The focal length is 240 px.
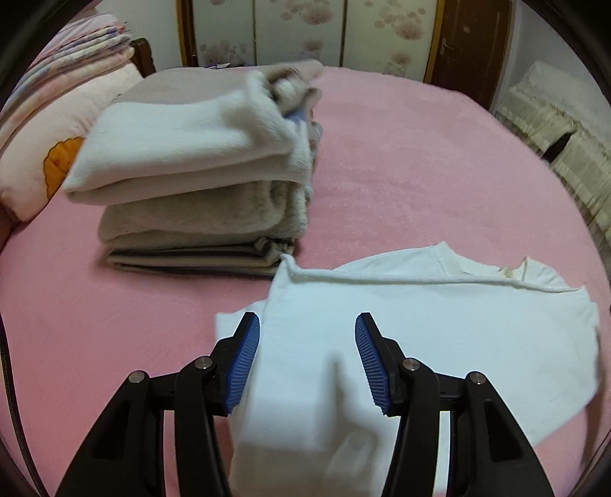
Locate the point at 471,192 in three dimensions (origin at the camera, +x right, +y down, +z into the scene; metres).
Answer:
(0.273, -0.109, 0.303)

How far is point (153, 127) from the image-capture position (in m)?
0.142

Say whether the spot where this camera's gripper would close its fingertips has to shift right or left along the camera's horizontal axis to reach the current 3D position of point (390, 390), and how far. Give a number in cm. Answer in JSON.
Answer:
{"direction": "right", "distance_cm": 2.8}

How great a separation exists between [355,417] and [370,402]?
1.6 centimetres

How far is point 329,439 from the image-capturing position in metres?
0.131

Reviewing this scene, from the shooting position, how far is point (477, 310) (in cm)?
18.6

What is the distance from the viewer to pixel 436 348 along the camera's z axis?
0.552 feet

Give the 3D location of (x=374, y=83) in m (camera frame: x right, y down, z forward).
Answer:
(0.273, -0.675, 0.694)

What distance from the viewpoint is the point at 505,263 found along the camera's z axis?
0.738 feet

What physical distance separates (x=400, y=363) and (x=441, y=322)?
14.0 cm

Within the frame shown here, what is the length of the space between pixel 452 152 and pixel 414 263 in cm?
34.2

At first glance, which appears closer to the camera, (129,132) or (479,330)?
(129,132)

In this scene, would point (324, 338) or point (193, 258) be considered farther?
point (193, 258)

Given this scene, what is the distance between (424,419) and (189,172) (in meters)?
0.184

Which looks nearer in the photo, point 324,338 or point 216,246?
point 324,338

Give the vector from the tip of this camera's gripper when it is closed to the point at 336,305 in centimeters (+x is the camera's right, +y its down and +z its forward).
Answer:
(2.7, 0.3, 6.1)

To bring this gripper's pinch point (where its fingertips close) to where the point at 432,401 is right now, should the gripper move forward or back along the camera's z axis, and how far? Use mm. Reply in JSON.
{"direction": "back", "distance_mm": 77}

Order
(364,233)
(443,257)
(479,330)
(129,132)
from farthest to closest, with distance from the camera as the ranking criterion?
1. (364,233)
2. (443,257)
3. (479,330)
4. (129,132)

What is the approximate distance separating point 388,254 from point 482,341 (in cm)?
13.2

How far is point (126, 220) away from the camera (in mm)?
190

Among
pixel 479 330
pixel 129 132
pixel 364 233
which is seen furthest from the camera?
pixel 364 233

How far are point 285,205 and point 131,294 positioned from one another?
19.0cm

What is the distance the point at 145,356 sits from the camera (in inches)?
6.48

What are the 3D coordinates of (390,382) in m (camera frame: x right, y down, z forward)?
(0.029, 0.041, 0.067)

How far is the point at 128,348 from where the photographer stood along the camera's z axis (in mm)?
167

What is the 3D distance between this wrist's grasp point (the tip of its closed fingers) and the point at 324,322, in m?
0.057

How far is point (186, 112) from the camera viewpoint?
14.8 cm
